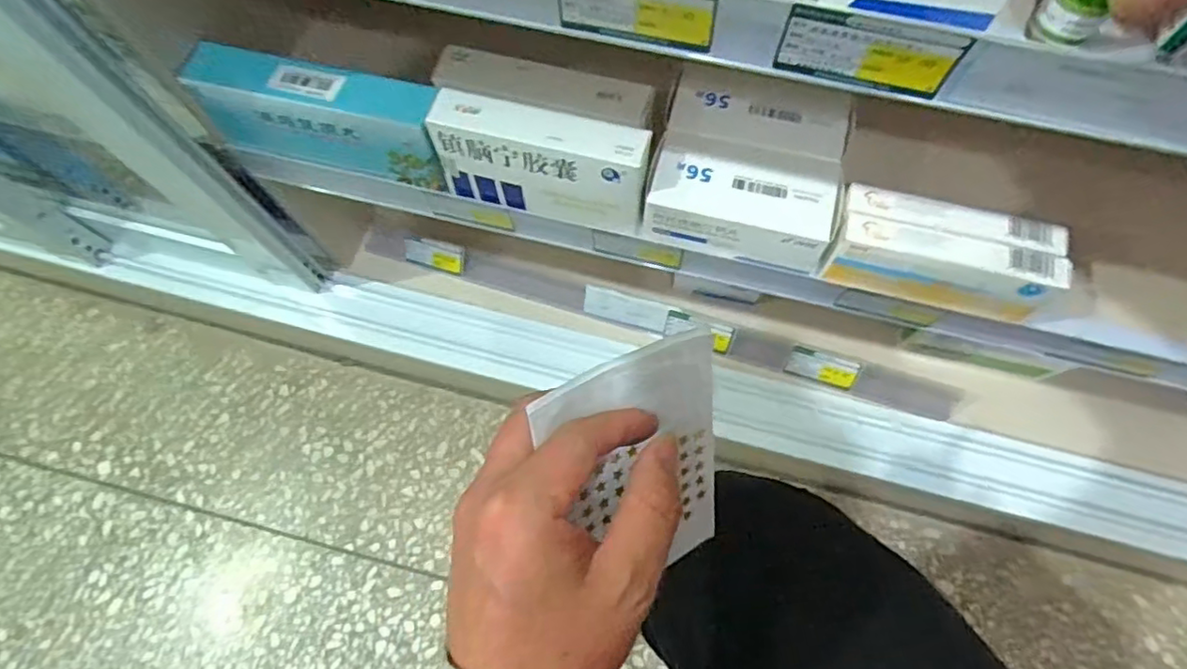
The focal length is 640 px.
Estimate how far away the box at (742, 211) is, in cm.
44.3
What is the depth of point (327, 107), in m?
0.445
